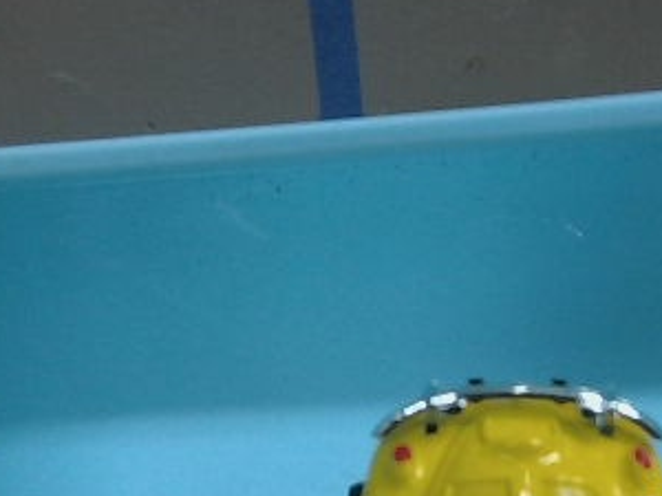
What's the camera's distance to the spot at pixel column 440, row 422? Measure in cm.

14.0 centimetres

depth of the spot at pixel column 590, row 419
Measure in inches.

5.4 inches

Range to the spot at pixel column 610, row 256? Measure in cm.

23.0 centimetres

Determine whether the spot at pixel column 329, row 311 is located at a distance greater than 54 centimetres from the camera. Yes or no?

No

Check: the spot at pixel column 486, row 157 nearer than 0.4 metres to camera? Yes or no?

Yes

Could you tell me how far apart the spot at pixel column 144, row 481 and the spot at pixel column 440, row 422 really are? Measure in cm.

14.3 centimetres

